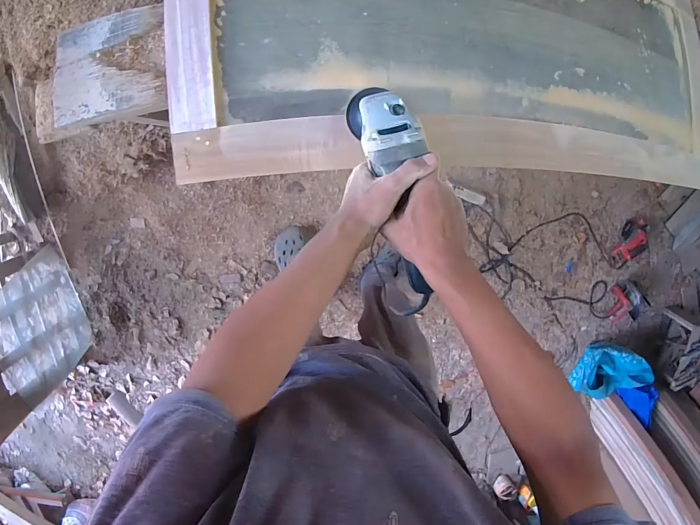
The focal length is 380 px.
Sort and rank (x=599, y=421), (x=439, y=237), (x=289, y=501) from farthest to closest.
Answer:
(x=599, y=421) > (x=439, y=237) > (x=289, y=501)

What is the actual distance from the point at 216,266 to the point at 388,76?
3.210 ft

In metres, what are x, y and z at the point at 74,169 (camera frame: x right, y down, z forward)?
(-0.789, -0.290, 0.865)

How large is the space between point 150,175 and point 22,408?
955 mm

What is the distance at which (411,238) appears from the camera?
0.414m

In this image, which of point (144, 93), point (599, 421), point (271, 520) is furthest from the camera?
point (599, 421)

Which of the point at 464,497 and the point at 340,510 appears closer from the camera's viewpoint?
the point at 340,510

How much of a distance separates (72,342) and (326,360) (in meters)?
1.369

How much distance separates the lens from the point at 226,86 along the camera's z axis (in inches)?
18.74

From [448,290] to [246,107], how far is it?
0.758m

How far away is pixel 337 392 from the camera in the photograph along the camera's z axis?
0.405 meters

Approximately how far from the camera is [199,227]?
3.933 ft

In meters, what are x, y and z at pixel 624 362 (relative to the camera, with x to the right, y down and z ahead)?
(1.302, 0.434, 1.387)

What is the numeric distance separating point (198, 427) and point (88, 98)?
1.688ft

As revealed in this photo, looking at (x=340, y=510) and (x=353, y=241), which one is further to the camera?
(x=353, y=241)

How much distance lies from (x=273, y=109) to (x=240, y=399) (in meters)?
0.799

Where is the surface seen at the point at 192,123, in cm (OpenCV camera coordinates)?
(-21.8, -20.1, 47.9)

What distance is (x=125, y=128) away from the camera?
82.9 centimetres

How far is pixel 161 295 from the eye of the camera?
1276 mm

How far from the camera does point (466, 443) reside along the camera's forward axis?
166.2 cm

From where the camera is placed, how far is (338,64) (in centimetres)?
48.5

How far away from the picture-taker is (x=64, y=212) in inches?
37.98

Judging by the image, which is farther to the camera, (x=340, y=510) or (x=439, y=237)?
(x=439, y=237)
